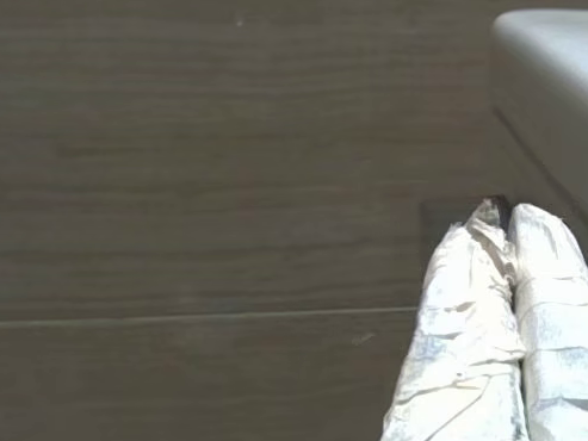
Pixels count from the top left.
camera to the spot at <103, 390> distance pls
It's about 44.8 cm away.

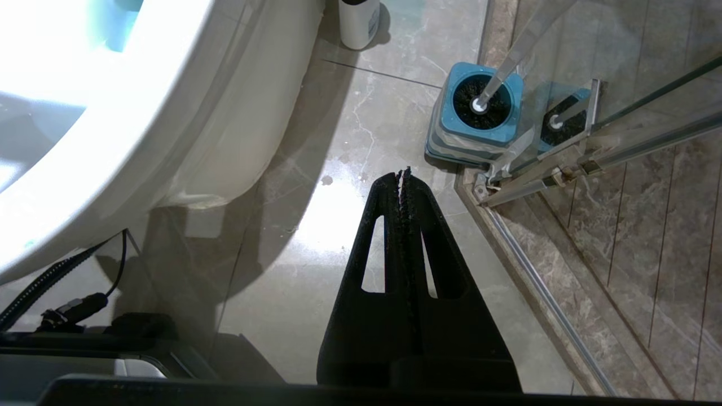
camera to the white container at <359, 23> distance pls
It's about 58.6 cm away.

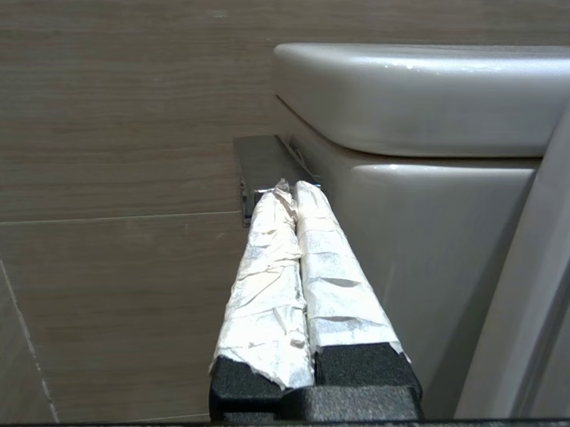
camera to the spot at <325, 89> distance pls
It's about 14.6 cm away.

